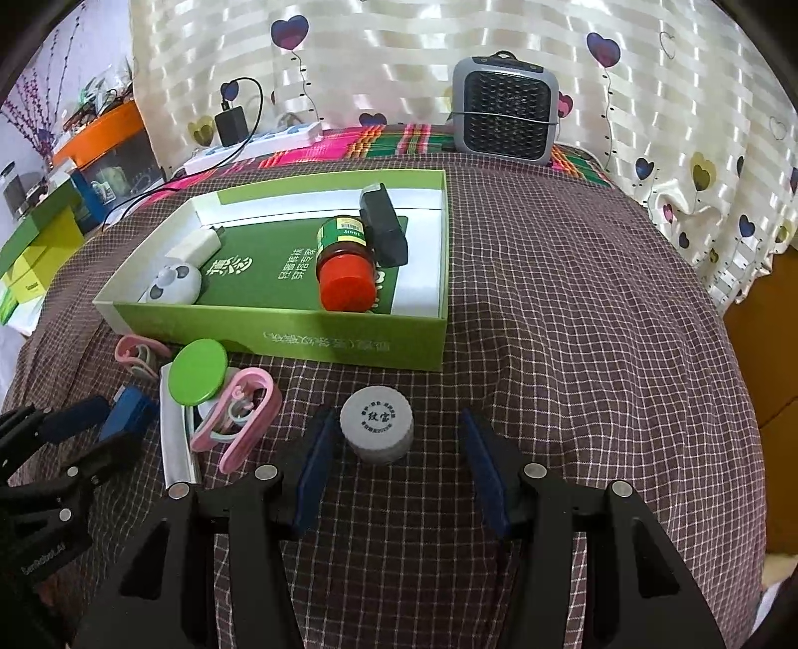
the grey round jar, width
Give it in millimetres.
About 25 millimeters.
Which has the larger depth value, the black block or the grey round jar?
The black block is deeper.
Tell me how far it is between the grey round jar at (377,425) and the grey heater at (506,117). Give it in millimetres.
It comes to 321 millimeters.
